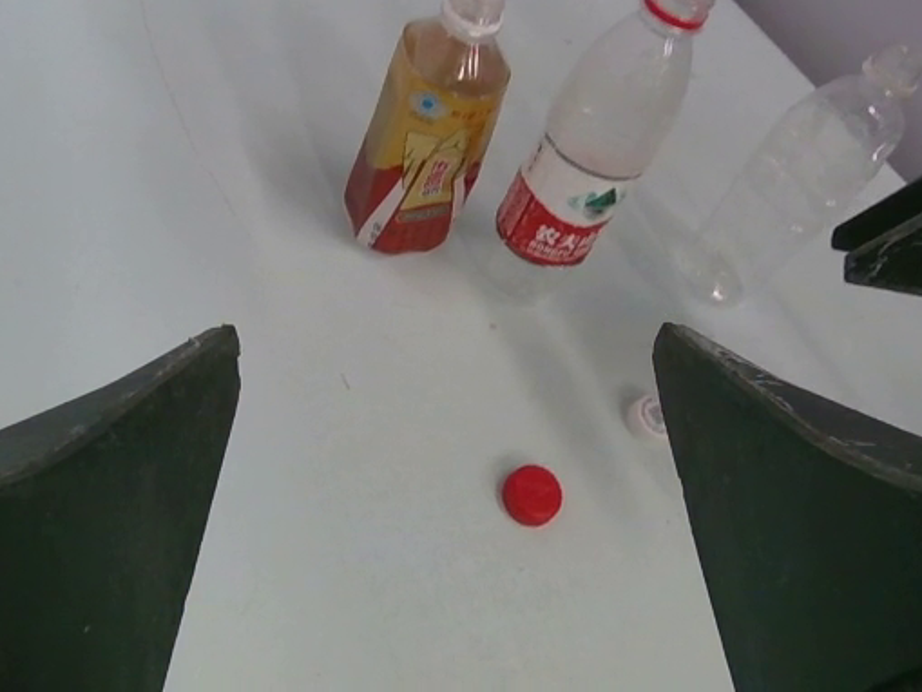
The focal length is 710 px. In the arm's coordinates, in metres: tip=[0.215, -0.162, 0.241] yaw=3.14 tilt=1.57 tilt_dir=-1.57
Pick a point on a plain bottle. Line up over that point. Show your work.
Plain bottle: pixel (834, 140)
Going straight down, the gripper lands at: (307, 613)
Offset right in the image ≈ 0.267 m
Offset up in the image ≈ 0.244 m
Image right, in the arm's axes = (cos(yaw), sin(yaw)) = (cos(3.14), sin(3.14)) = (-1.000, 0.002)
Image up, in the arm's axes = (-sin(yaw), cos(yaw)) = (-0.002, -1.000)
Move = offset right * image right + offset up * image up = 0.267 * (-1.000, 0.002) + 0.244 * (-0.002, -1.000) = (-0.267, -0.243) m
New position = tip + move = (0.215, -0.162) + (-0.267, -0.243) = (-0.052, -0.405) m
Distance to move = sqrt((-0.267)^2 + (-0.243)^2) = 0.361 m
Already lined up (within 0.02 m)? 0.361 >= 0.02, so no
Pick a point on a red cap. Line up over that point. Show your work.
Red cap: pixel (531, 491)
Going straight down, the gripper lands at: (307, 613)
Offset right in the image ≈ 0.110 m
Offset up in the image ≈ 0.064 m
Image right, in the arm's axes = (cos(yaw), sin(yaw)) = (cos(3.14), sin(3.14)) = (-1.000, 0.002)
Image up, in the arm's axes = (-sin(yaw), cos(yaw)) = (-0.002, -1.000)
Move = offset right * image right + offset up * image up = 0.110 * (-1.000, 0.002) + 0.064 * (-0.002, -1.000) = (-0.110, -0.064) m
New position = tip + move = (0.215, -0.162) + (-0.110, -0.064) = (0.105, -0.226) m
Distance to move = sqrt((-0.110)^2 + (-0.064)^2) = 0.127 m
Already lined up (within 0.02 m)? 0.127 >= 0.02, so no
